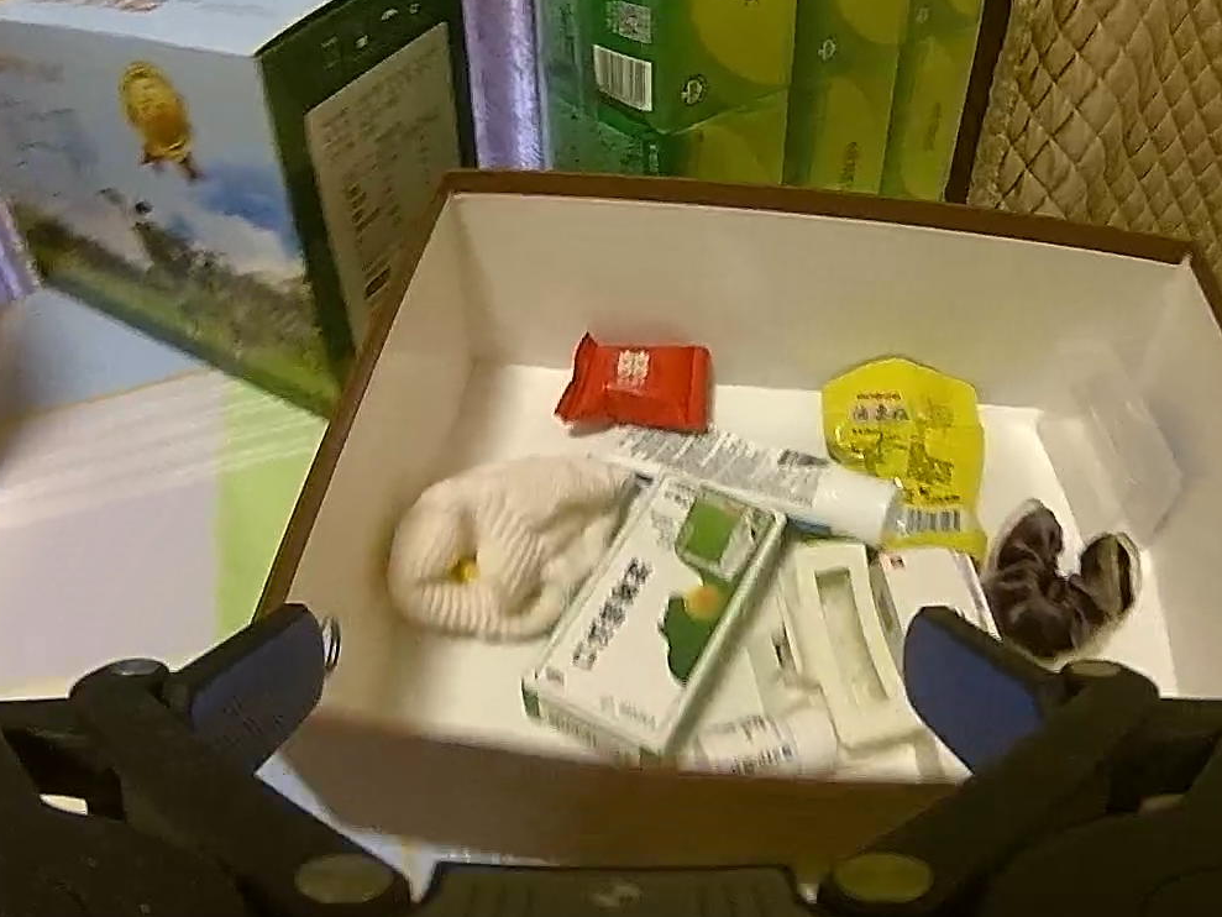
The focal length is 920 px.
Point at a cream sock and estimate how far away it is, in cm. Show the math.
Position in the image: (504, 546)
Endpoints: (449, 635), (547, 452)
Apparent span = √((547 - 449)² + (635 - 452)²) = 208 px
Physical span ≈ 8.0 cm
Distance = focal length × physical span / apparent span = 920 × 8.0 / 208 = 35.4 cm
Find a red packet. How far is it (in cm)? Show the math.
Position in the image: (636, 384)
Endpoints: (570, 378), (713, 390)
Apparent span = √((713 - 570)² + (390 - 378)²) = 144 px
Physical span ≈ 6.5 cm
Distance = focal length × physical span / apparent span = 920 × 6.5 / 144 = 41.5 cm
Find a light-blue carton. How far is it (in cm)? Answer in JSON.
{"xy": [208, 140], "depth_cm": 32.8}
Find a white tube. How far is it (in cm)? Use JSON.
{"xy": [761, 469], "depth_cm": 38.5}
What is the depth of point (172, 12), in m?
0.316
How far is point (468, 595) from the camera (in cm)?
33.7
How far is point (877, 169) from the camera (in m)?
0.486
